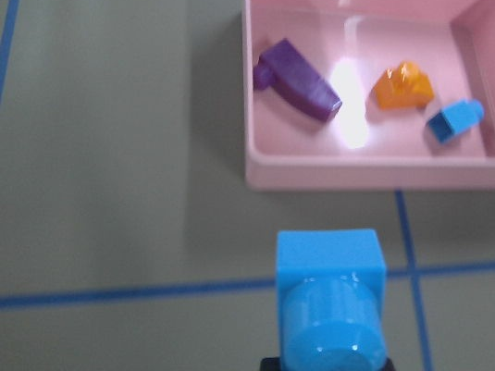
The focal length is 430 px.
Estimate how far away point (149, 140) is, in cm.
42.5
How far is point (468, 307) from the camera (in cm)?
42.9
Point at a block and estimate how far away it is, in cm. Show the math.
Location: (282, 69)
Endpoints: (261, 54), (327, 121)
Span in the image = √((327 - 261)² + (121 - 54)²) = 94 px
Actual span ≈ 9.8 cm
Distance = focal length · actual span / span in the image = 430 · 9.8 / 94 = 44.8 cm
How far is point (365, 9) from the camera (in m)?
0.53
